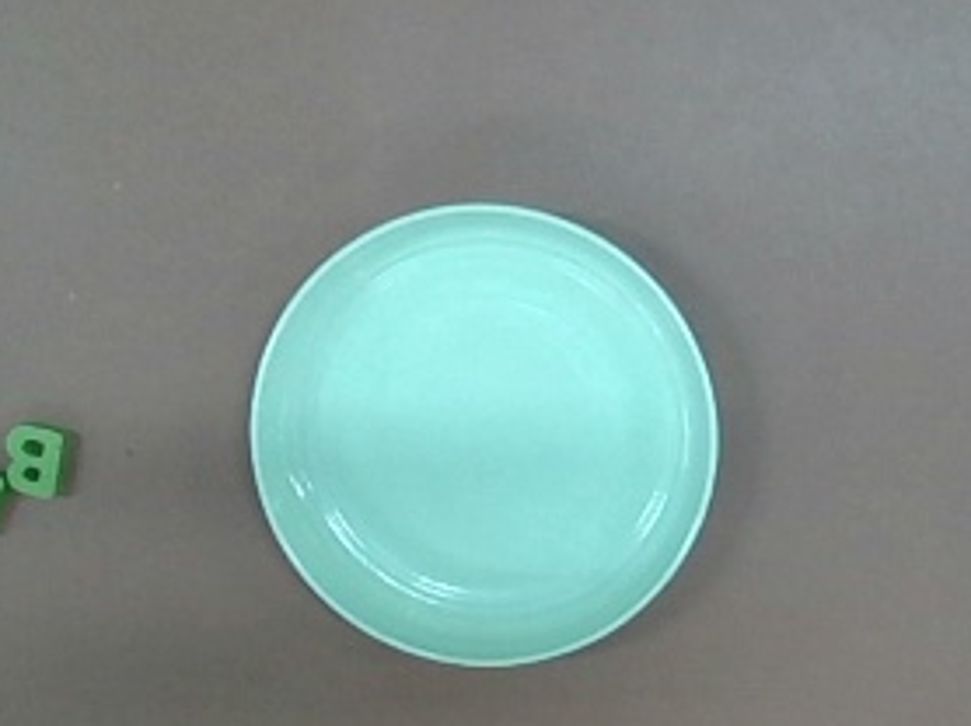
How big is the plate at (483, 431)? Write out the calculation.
Physical size: about 19.7 cm
Opposite edges: (249, 434), (714, 434)
Size in the image = 714 - 249 = 465 px
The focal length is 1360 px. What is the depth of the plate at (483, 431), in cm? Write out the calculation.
Depth = focal length * physical size / size in the image = 1360 * 19.7 / 465 = 57.6 cm
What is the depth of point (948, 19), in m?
0.57
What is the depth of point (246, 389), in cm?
59.5
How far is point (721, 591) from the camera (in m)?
0.61
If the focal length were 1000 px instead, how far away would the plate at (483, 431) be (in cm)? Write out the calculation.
Depth = focal length * physical size / size in the image = 1000 * 19.7 / 465 = 42.4 cm
